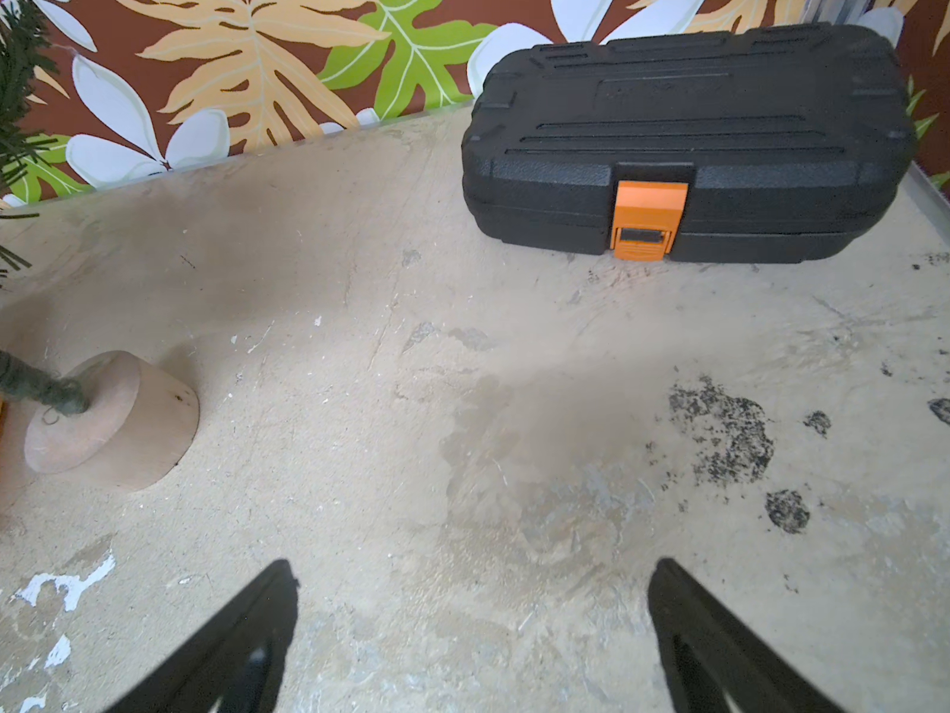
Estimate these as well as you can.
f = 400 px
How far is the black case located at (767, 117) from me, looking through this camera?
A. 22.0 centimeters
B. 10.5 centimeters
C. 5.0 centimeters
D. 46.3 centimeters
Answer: A.
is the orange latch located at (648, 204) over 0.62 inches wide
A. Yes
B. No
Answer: A.
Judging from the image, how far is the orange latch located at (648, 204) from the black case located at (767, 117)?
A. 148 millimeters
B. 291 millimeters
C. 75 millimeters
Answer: C.
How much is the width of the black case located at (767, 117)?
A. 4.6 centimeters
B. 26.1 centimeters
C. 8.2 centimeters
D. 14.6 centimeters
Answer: D.
